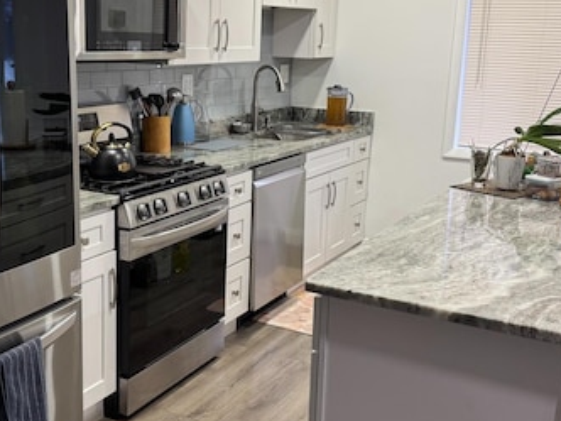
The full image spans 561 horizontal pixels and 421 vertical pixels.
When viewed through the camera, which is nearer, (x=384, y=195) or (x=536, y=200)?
(x=536, y=200)

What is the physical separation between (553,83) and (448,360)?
3.38m

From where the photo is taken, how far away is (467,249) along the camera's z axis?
7.59 feet

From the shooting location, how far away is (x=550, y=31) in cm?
470

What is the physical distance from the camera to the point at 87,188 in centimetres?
284

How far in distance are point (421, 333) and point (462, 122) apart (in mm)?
3409

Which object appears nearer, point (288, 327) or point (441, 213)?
point (441, 213)

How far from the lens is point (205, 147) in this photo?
402cm

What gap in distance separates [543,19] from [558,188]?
202 cm

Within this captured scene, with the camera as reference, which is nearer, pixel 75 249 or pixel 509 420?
pixel 509 420

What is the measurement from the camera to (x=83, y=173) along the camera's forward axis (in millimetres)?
3066

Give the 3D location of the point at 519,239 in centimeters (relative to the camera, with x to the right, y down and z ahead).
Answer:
(78, 9, 246)

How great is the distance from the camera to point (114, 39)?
2975 millimetres

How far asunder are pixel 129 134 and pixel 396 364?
81.1 inches

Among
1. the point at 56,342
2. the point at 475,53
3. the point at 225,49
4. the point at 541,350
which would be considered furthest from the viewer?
the point at 475,53

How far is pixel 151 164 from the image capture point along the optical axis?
3364 millimetres

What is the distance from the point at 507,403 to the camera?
1.83 metres

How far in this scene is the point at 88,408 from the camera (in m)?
2.87

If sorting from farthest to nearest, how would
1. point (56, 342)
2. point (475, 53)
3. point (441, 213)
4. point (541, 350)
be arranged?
point (475, 53), point (441, 213), point (56, 342), point (541, 350)

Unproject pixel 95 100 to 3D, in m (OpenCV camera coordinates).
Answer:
(-0.90, -0.53, 3.49)

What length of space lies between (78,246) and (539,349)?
1.37 m

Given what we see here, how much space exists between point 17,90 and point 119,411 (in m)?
1.55

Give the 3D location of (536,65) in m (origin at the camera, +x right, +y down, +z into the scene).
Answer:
(1.62, -0.93, 4.79)
